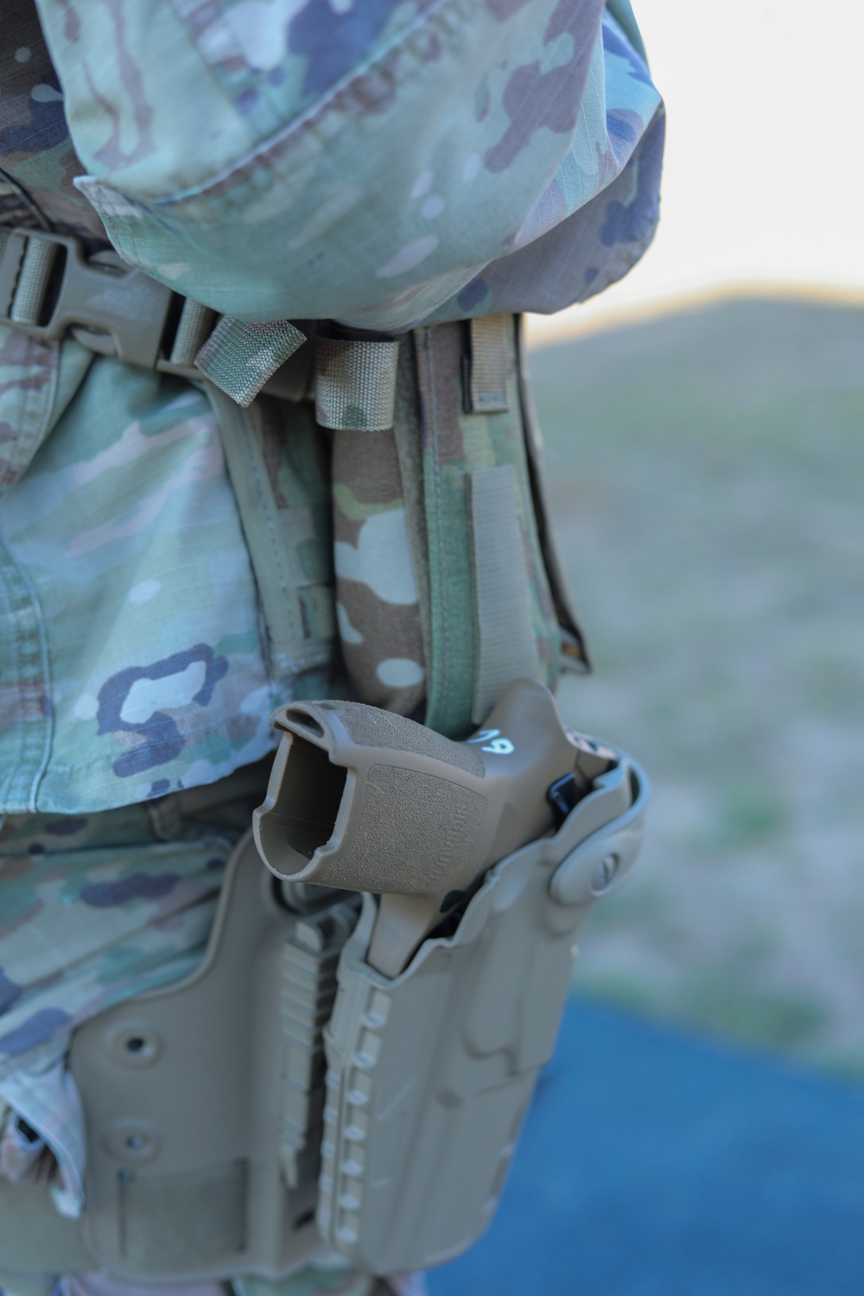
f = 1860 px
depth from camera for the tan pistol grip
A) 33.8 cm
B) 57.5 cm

B

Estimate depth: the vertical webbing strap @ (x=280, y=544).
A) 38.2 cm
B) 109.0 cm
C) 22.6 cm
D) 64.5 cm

D

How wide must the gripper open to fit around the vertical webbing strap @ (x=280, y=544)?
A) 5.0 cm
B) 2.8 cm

B

